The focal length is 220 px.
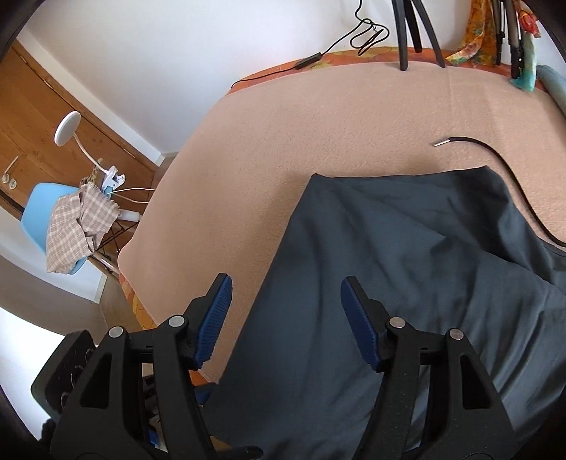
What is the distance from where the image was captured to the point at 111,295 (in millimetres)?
1248

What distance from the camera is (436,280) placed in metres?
0.127

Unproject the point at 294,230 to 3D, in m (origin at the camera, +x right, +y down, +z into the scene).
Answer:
(0.010, 0.007, 0.201)

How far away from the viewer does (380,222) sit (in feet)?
0.541

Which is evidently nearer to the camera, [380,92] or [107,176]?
[380,92]

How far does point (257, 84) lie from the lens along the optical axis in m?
0.449

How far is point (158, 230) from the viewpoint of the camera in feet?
1.188

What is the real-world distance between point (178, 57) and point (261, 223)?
70.2cm

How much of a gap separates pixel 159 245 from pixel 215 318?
1.032 feet

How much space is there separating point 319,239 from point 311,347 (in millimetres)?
93

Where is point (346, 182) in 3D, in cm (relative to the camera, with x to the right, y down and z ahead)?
(5.8, -3.8, 19.7)

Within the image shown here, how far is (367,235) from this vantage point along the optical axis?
168 millimetres

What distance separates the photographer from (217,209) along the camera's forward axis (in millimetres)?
293

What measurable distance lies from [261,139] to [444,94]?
0.282 m

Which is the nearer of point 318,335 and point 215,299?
point 215,299

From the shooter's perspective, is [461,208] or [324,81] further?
[324,81]

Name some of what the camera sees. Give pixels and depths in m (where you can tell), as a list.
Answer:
- black drawstring (512, 174)
- checked cloth (71, 222)
- pants (389, 283): 0.146 m

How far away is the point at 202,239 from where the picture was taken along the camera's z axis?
0.923 feet
